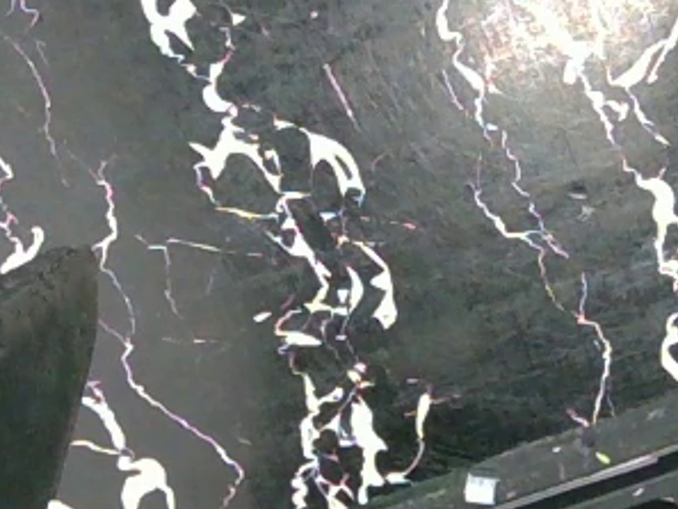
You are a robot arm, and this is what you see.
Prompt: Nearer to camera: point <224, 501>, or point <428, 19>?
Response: Point <428, 19>

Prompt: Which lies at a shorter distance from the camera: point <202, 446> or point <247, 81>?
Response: Point <247, 81>

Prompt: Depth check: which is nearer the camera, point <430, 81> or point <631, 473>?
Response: Point <430, 81>

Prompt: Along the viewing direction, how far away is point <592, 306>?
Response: 36.1 centimetres

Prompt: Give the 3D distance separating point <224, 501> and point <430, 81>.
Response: 18.6 centimetres

